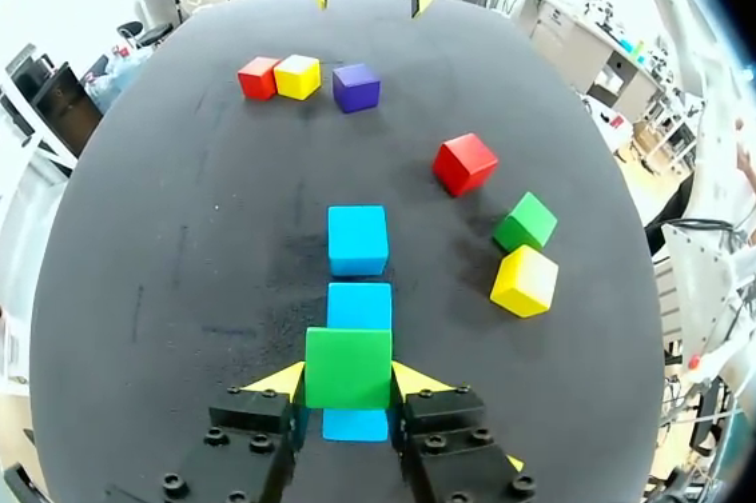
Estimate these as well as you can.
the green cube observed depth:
4 inches.
